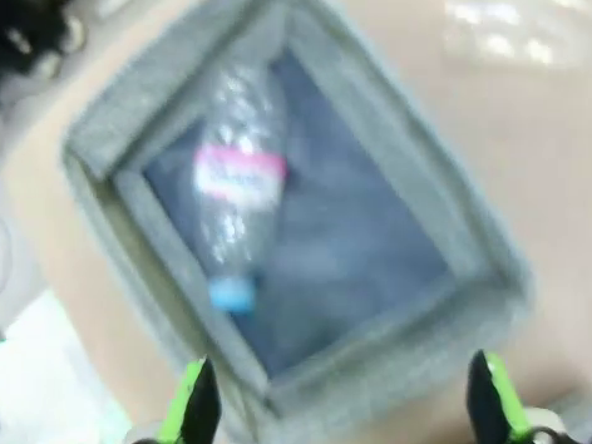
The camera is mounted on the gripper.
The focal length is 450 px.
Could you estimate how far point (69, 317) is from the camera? Depth: 0.392 m.
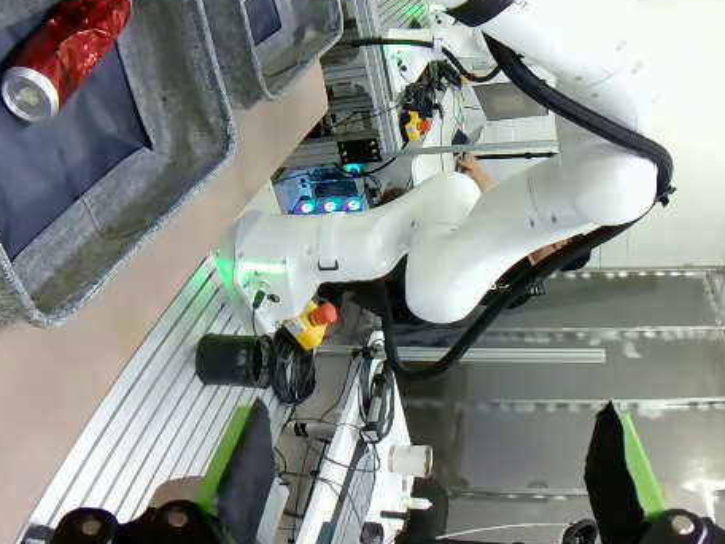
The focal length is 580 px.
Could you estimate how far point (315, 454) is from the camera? Depth: 1.116 m.
